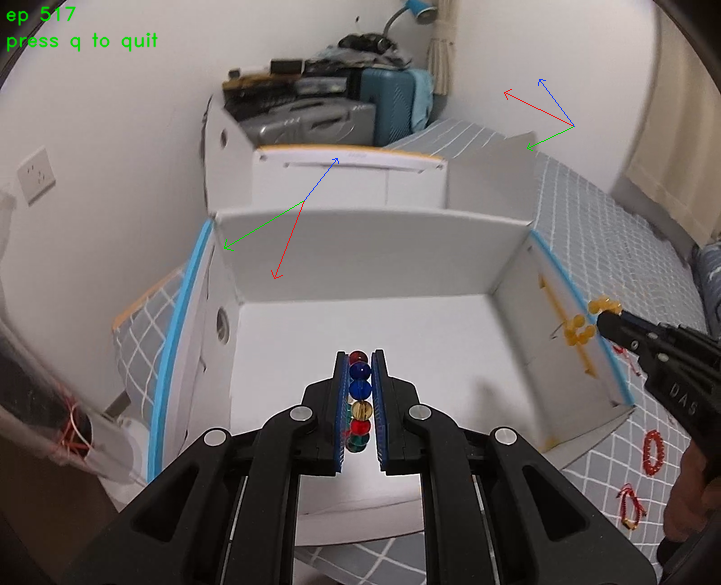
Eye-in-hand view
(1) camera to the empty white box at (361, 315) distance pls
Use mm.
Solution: 310 millimeters
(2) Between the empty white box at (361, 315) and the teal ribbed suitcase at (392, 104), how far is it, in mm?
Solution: 759 millimeters
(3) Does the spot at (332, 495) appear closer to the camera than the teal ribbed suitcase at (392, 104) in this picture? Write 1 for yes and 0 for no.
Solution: 1
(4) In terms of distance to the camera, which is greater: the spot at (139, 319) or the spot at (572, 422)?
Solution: the spot at (139, 319)
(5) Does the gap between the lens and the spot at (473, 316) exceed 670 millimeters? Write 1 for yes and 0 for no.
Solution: 0
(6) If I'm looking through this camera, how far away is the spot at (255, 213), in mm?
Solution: 218 millimeters
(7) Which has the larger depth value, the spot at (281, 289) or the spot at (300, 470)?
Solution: the spot at (281, 289)
